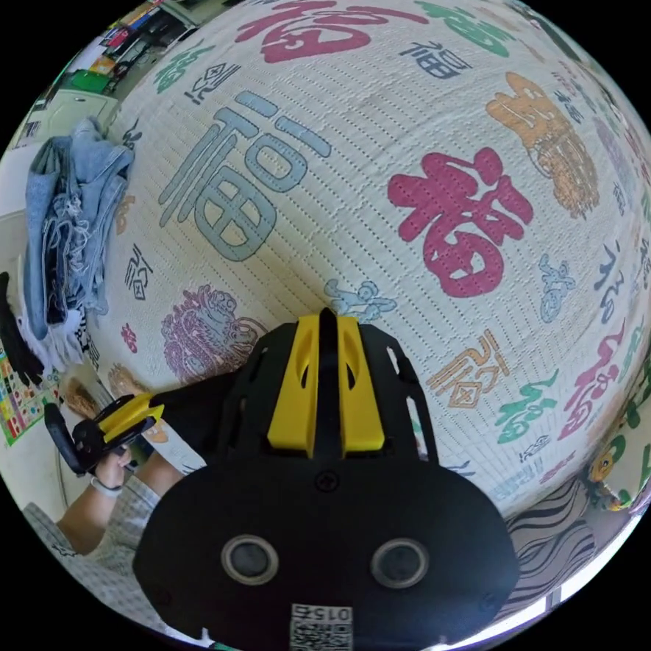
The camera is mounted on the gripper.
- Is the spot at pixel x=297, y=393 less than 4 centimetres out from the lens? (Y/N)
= N
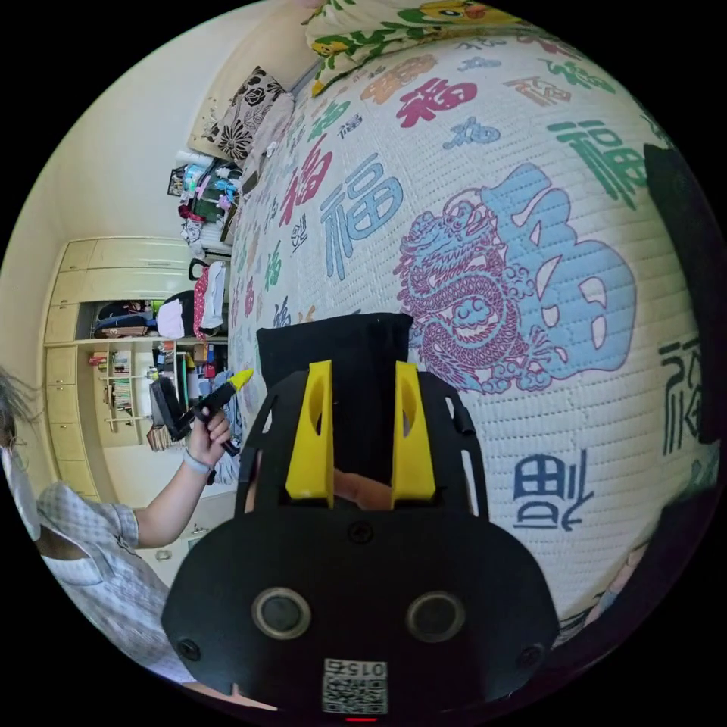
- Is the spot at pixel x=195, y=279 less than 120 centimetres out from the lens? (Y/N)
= N
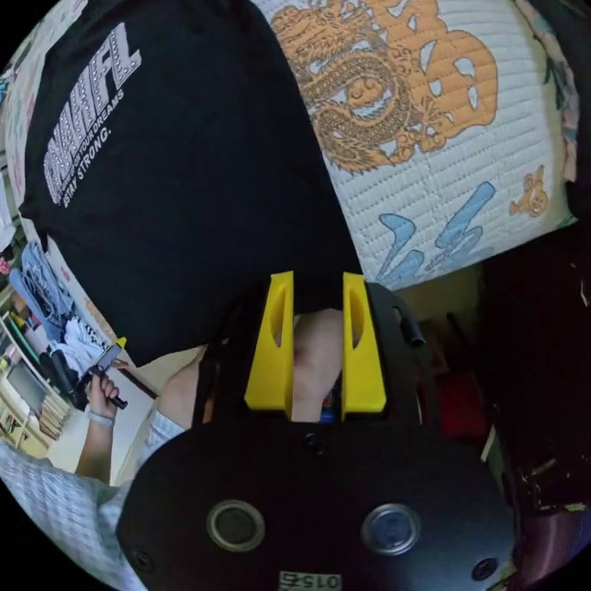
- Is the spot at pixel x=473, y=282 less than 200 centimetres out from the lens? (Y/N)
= Y
